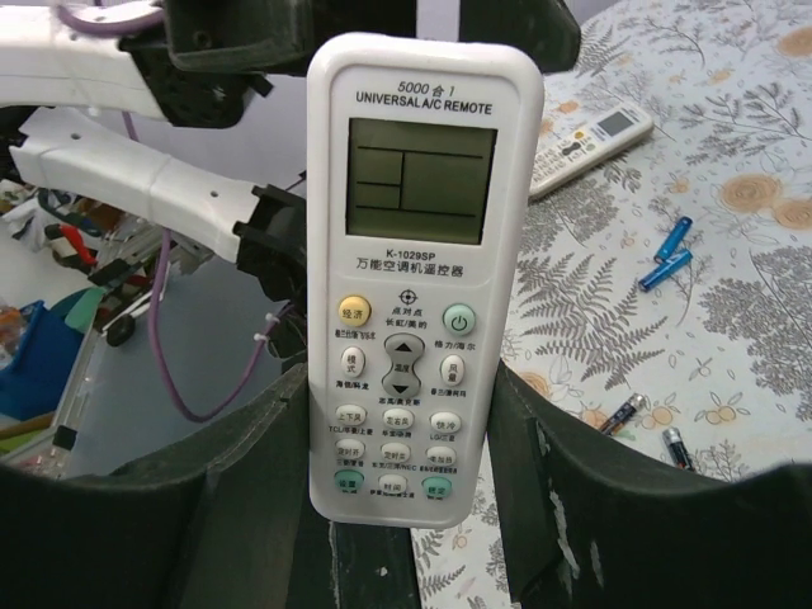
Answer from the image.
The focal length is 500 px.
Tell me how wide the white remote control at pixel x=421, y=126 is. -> Around 4.7cm.
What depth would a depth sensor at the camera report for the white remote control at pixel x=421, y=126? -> Around 10.2cm.
